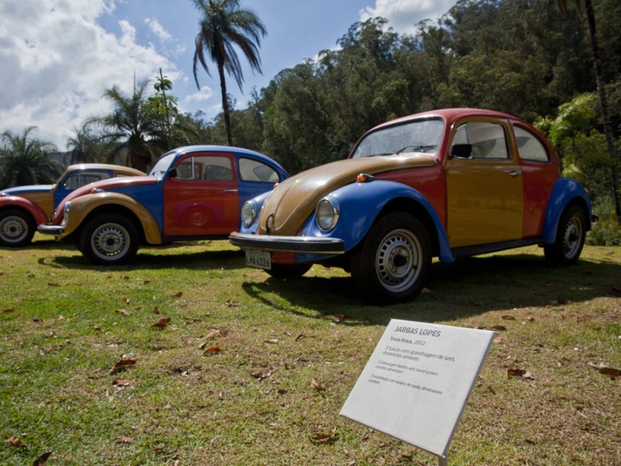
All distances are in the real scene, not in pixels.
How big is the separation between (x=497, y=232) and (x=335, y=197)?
2.33 meters

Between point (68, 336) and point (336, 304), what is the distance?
2262 mm

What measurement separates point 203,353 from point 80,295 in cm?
210

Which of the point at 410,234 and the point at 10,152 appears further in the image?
the point at 10,152

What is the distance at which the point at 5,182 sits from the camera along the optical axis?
2834 cm

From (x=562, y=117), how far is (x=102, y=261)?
14.9m

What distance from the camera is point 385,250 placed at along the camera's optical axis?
4.13 meters

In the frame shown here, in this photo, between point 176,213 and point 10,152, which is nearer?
point 176,213

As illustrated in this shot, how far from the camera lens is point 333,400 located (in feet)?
7.72

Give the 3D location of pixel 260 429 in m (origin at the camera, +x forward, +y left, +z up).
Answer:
(2.09, 0.23, -0.90)

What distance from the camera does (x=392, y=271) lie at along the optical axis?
13.7ft

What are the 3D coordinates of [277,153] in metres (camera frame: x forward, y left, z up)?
(41.96, 3.03, 7.32)

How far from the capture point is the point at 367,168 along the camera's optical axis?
4.40 metres

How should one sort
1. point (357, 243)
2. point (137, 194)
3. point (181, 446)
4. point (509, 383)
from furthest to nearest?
point (137, 194), point (357, 243), point (509, 383), point (181, 446)

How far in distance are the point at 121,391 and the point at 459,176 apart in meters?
3.86

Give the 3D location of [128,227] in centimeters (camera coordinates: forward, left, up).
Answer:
(673, 273, 8)

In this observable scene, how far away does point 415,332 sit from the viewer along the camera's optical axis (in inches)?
65.5

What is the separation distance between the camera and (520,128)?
5.91m

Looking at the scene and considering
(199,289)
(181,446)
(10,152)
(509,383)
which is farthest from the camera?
(10,152)

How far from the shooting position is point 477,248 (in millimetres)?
5037

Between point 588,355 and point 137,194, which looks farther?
point 137,194

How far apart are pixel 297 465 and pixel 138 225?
19.0ft

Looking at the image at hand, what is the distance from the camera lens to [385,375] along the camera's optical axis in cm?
161
